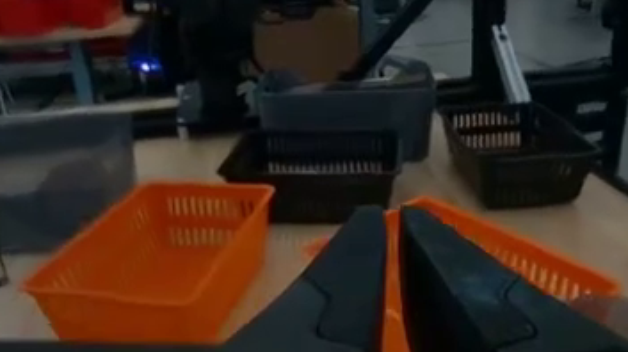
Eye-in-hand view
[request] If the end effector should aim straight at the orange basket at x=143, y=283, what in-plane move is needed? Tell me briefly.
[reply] Move 16.7 cm to the left and 19.9 cm down.
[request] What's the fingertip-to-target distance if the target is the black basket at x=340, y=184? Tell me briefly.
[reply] I'd put it at 38.7 cm.
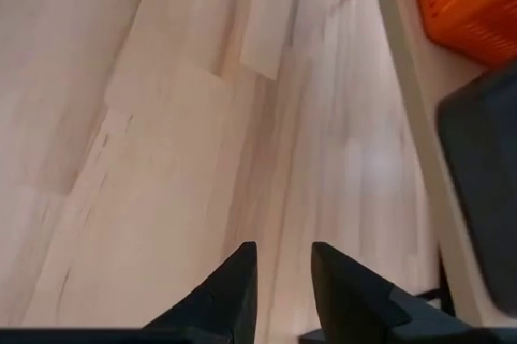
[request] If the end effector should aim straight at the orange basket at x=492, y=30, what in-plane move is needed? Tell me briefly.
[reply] Move 12.0 cm to the right and 7.5 cm up.
